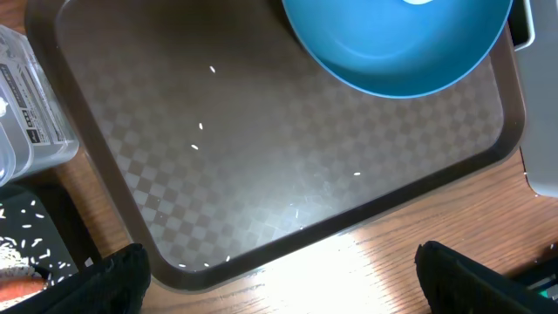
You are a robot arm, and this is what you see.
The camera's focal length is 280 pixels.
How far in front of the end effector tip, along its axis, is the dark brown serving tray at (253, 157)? 6.8 inches
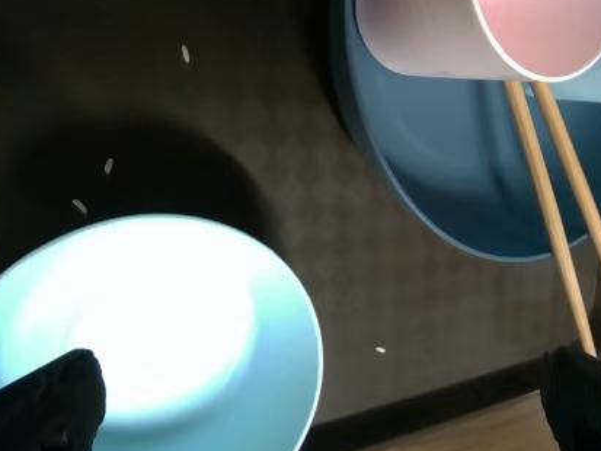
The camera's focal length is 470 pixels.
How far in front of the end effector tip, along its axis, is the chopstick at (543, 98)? 5.9 inches
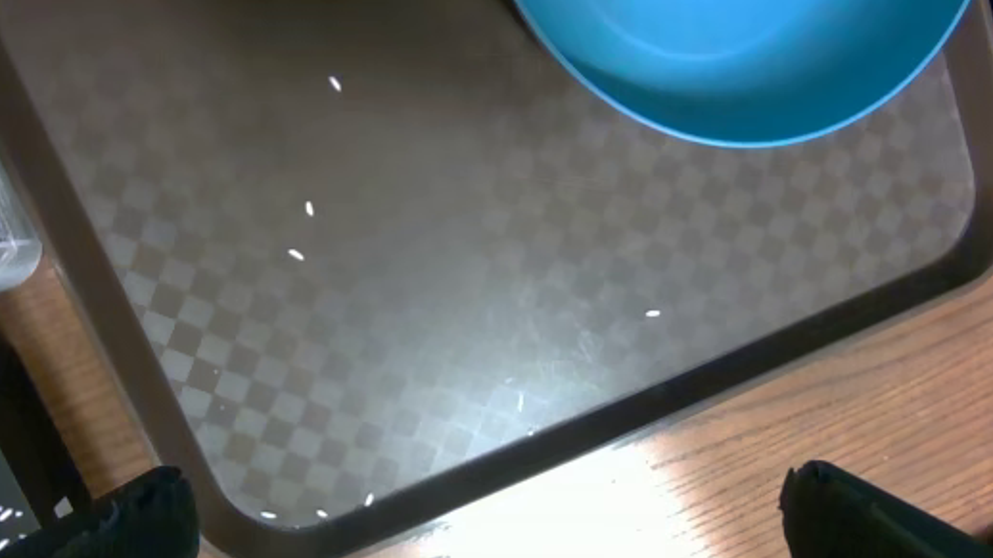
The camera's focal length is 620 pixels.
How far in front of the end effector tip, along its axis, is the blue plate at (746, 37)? 8.9 inches
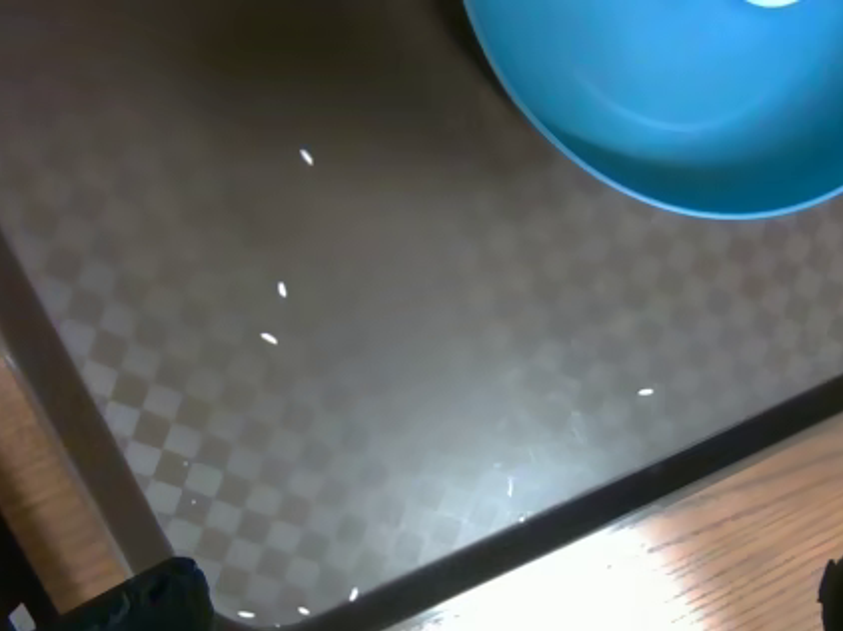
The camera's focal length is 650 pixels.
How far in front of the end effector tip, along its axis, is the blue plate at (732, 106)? 9.0 inches
